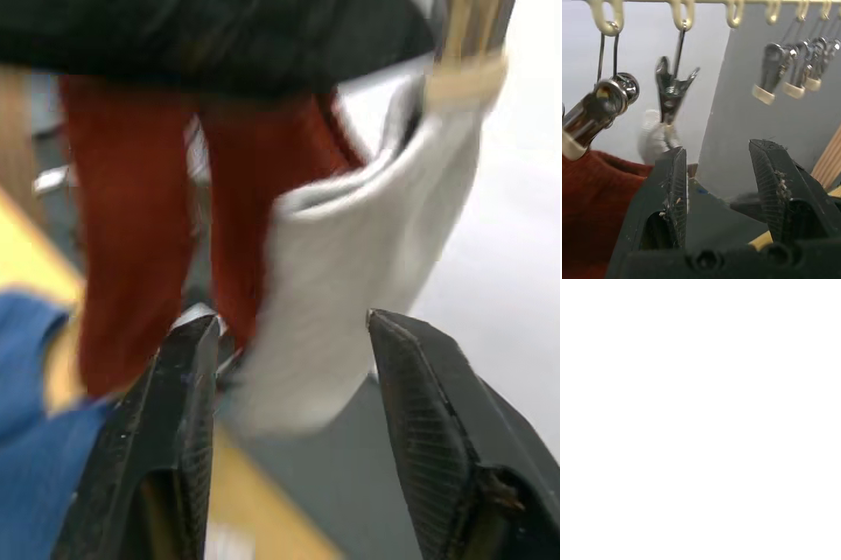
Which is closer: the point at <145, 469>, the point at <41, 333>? the point at <145, 469>
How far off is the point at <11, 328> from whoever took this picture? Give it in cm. about 25.9 cm
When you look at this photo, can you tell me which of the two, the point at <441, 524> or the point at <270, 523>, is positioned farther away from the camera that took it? the point at <270, 523>
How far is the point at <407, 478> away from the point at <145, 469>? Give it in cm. about 4.5 cm
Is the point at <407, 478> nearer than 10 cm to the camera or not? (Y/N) Y
